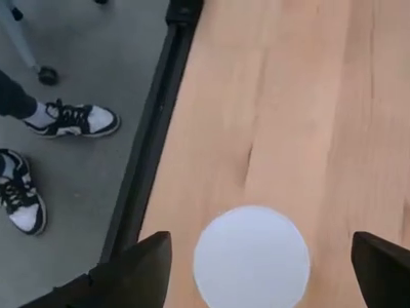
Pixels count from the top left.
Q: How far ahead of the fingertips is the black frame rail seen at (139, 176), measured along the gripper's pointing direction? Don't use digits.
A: ten centimetres
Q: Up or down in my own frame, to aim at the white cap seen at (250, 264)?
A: down
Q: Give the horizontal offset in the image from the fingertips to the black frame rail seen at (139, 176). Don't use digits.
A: left: seven centimetres
